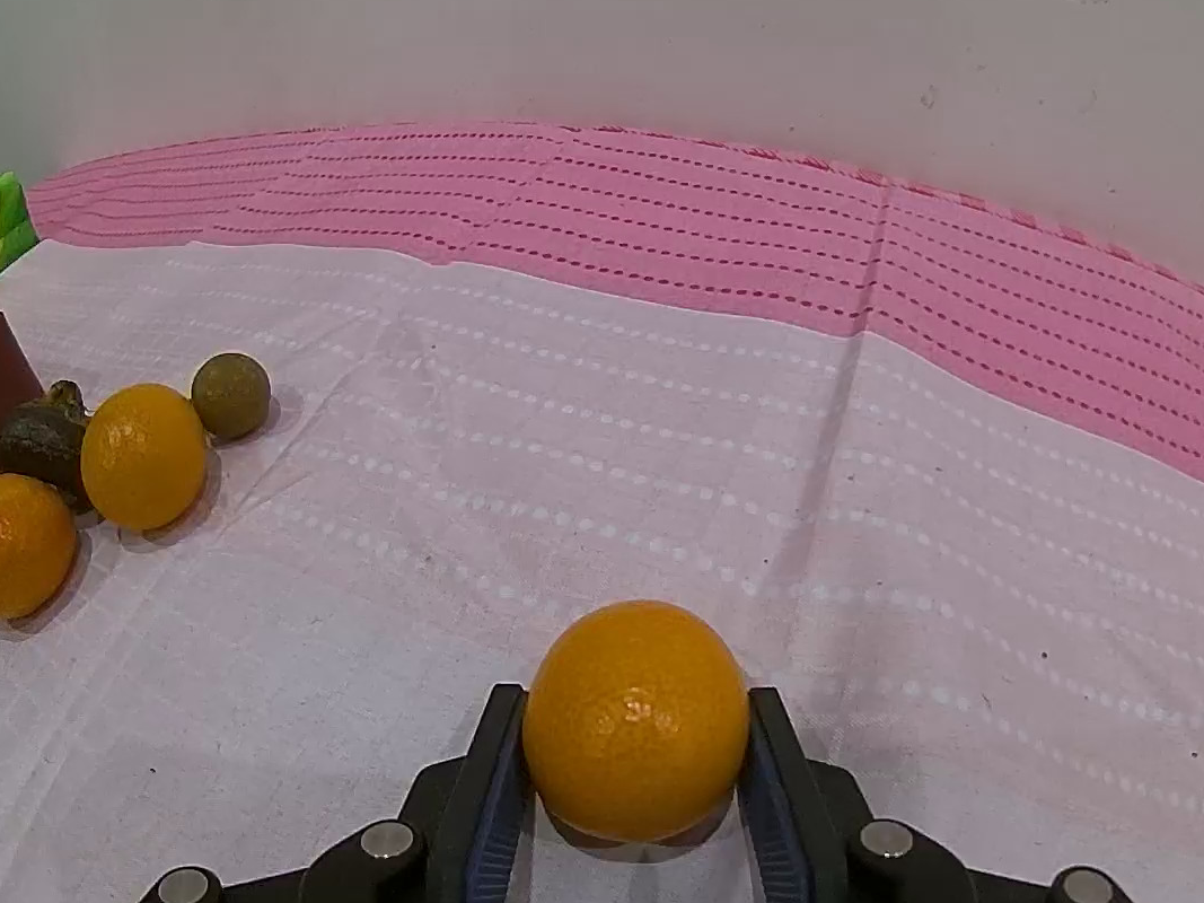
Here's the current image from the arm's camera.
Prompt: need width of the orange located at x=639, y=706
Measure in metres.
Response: Just about 0.034 m.

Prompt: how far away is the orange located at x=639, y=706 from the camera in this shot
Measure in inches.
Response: 3.8 in, roughly.

